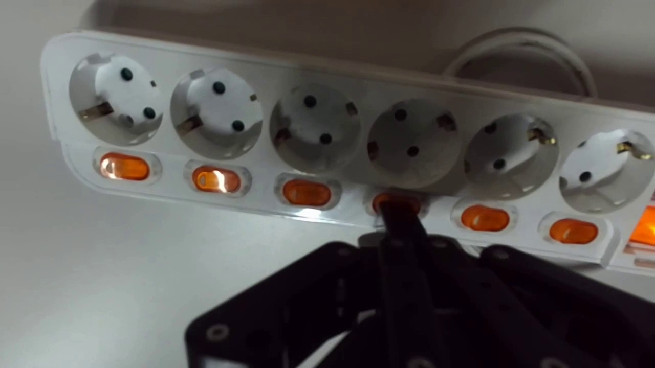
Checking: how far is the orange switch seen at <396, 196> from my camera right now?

172 millimeters or so.

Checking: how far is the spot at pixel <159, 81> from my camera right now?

155 millimeters or so.

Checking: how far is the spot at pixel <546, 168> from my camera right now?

165 millimeters or so.

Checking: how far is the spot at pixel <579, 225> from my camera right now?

174 millimeters or so.

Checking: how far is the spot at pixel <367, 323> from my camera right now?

93 millimeters or so.

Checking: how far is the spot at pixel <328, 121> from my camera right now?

174 millimeters or so.

